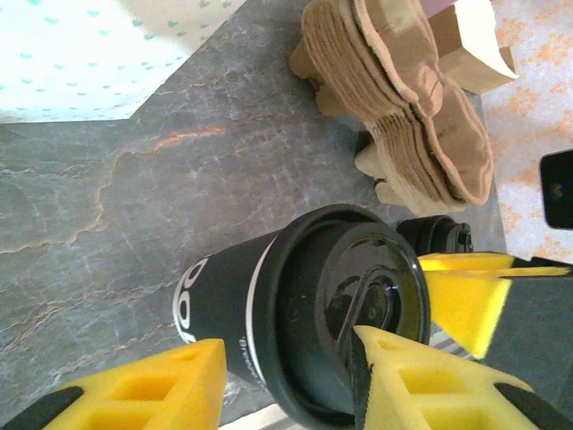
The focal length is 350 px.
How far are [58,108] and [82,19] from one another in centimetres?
7.2

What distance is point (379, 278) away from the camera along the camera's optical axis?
141 millimetres

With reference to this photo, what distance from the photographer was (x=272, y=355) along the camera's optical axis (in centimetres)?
11.1

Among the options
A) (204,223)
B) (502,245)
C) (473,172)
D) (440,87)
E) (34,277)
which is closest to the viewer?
(34,277)

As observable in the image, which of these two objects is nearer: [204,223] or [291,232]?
[291,232]

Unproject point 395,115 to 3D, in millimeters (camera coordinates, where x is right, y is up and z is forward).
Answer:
(89, 80, 277)

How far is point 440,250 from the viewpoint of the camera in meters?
0.329

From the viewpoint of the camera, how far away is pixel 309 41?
255 millimetres

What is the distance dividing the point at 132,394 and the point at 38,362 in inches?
5.04

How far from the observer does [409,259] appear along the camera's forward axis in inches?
5.86

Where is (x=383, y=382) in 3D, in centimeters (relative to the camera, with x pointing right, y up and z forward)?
(1.9, -3.1, 6.4)

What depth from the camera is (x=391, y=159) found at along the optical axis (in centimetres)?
29.0

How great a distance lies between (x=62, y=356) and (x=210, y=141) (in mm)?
150

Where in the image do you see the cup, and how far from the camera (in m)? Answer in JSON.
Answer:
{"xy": [295, 322], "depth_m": 0.115}

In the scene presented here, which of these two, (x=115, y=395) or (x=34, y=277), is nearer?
(x=115, y=395)

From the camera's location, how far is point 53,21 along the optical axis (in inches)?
3.92

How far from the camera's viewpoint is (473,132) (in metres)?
0.329

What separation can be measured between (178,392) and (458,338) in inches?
4.96
